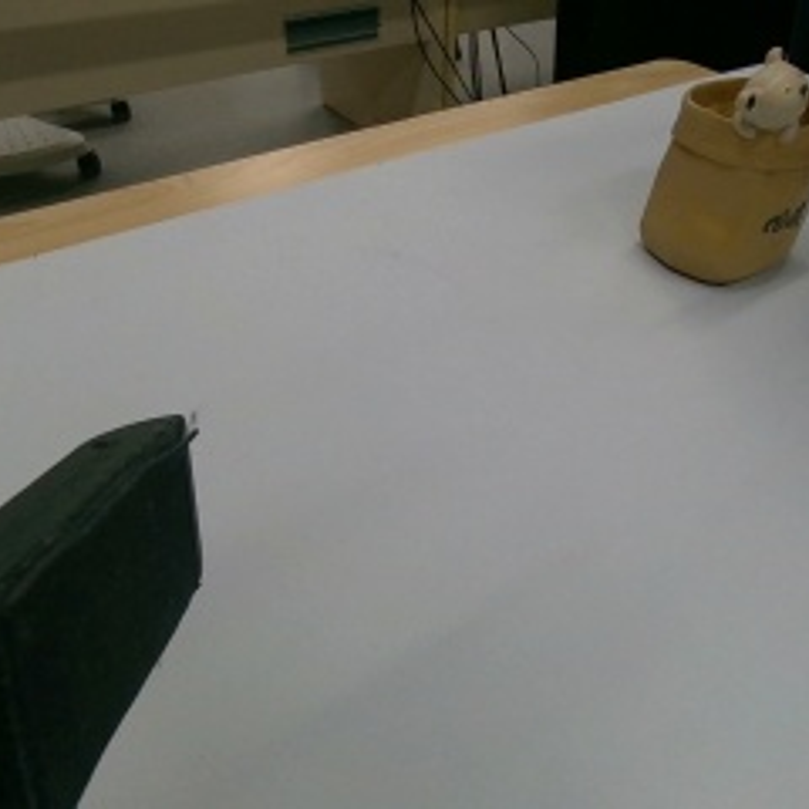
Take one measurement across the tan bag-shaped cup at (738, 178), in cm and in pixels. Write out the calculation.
Real size ~ 7.0 cm
Edge pixels: (668, 153), (808, 203)
Size in pixels = sqrt((808 - 668)**2 + (203 - 153)**2) = 149 px
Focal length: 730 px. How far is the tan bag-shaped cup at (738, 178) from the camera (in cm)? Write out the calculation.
Depth = focal length * real size / size in pixels = 730 * 7.0 / 149 = 34.3 cm
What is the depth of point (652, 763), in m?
0.190
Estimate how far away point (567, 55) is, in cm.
143.7
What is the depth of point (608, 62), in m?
1.350
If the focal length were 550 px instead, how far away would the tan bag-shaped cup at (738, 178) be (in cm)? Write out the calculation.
Depth = focal length * real size / size in pixels = 550 * 7.0 / 149 = 25.8 cm
